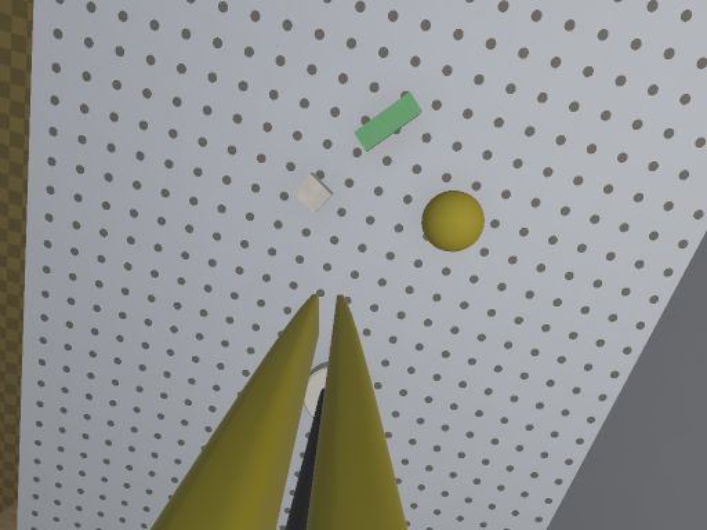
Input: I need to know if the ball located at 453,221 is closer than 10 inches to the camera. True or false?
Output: false
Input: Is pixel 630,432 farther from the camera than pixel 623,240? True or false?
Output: true
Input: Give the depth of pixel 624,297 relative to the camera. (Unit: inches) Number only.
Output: 18.5
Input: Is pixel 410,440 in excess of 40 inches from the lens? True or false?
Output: false
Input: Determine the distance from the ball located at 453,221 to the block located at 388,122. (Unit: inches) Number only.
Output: 4.9
